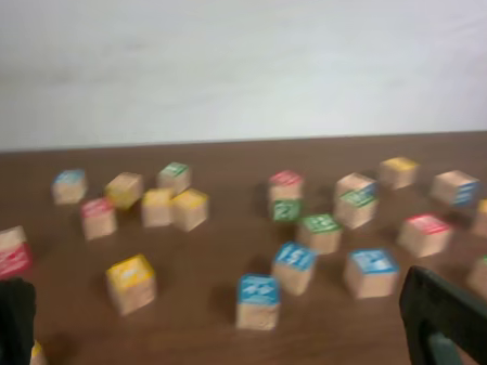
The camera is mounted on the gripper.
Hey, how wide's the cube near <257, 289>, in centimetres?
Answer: 3.3 cm wide.
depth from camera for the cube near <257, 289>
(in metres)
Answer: Around 0.291 m.
